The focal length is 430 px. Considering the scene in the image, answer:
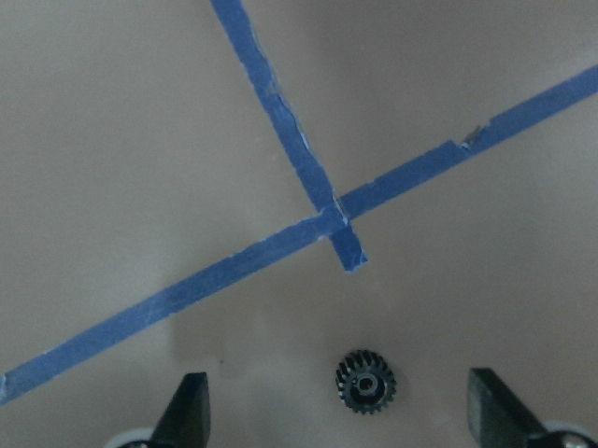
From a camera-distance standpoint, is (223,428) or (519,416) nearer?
(519,416)

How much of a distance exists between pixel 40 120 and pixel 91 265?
0.06 meters

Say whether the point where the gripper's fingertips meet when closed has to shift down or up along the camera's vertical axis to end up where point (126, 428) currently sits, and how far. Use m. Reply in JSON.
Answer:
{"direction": "down", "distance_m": 0.020}

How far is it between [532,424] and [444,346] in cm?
6.2

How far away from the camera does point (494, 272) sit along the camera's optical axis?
172mm

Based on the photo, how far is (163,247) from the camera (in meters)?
0.16

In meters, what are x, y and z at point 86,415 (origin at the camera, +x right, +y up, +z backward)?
(-0.082, -0.072, -0.164)

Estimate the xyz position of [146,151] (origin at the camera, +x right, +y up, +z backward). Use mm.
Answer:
(-56, 27, -158)

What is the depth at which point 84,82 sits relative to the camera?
0.15 m

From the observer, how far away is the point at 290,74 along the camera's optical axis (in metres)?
0.16

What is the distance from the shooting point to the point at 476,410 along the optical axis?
0.14 meters

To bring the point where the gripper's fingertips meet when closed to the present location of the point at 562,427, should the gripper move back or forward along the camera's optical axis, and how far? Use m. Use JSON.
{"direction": "forward", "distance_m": 0.020}

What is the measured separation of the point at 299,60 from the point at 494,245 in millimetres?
104

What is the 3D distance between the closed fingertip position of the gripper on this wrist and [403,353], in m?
0.03

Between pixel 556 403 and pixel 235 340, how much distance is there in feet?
0.44

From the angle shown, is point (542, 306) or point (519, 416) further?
point (542, 306)

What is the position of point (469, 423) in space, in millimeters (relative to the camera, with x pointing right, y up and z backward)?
(56, -66, -145)

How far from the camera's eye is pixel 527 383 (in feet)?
0.58

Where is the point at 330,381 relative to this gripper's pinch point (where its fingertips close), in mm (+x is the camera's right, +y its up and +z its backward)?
(-1, -4, -10)

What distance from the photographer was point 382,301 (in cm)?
17.0

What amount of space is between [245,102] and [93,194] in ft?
0.21

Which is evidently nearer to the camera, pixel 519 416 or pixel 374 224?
pixel 519 416

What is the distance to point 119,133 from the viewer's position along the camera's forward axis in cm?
15.6

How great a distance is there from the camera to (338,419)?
0.17 meters

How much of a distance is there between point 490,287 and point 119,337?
0.475ft
